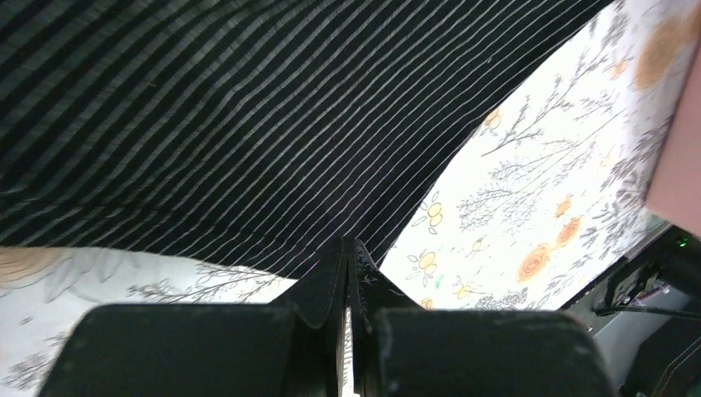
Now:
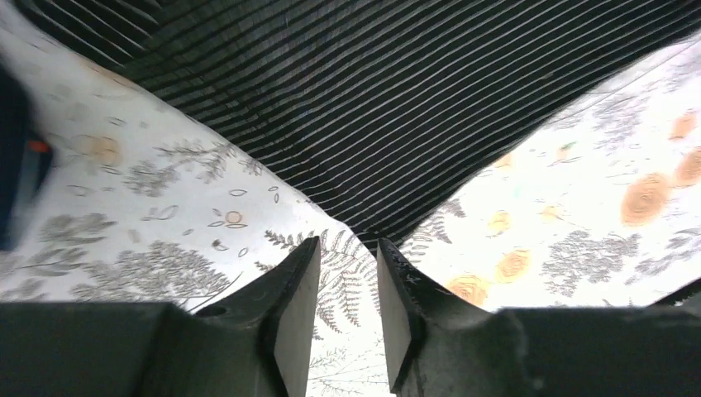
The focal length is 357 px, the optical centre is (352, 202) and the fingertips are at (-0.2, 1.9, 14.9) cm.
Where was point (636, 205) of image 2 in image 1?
[529, 267]
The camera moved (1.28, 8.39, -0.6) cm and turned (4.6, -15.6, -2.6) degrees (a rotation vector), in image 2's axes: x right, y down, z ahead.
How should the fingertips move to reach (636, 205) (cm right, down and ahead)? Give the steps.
Match in image 1: (529, 267)
Lens distortion: small
Without the rotation = (529, 267) rotated by (-4.6, 15.6, 2.6) degrees = (674, 327)
Shift in y = 327 - 205 = 122 px
Pixels from centre = 327 - 202 = 125 px
Depth = (focal length * move down - pixels from centre * move ahead) / shift = (357 * 8.39 - 125 * (-0.6)) / 122 = (2995.23 - (-75)) / 122 = 3070.23 / 122 = 25.2 cm
Right of the camera: about 20.4 cm
Down from the camera: about 0.2 cm
Offset = (right, down, depth) - fingertips = (20.4, 0.2, 25.2) - (-0.2, 1.9, 14.9) = (20.6, -1.7, 10.3) cm
Between the fingers? no
